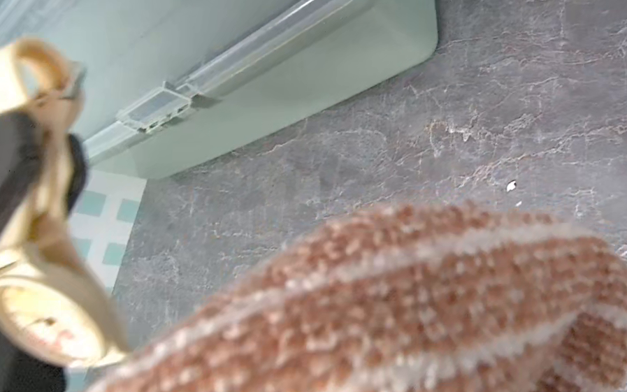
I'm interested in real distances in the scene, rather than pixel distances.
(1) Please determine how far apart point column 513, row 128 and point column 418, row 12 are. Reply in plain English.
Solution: The distance is about 10.3 centimeters.
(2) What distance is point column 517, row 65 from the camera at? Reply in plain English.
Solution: Estimated at 31.4 centimeters.
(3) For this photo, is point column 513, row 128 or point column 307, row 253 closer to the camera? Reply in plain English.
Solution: The nearer one is point column 307, row 253.
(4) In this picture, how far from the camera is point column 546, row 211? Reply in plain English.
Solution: Roughly 27.8 centimeters from the viewpoint.
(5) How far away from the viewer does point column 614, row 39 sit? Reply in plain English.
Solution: 27.1 centimeters or so.
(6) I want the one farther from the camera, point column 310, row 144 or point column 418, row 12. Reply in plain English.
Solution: That would be point column 310, row 144.
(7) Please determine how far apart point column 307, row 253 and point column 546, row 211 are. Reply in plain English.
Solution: About 25.9 centimeters, straight-line.
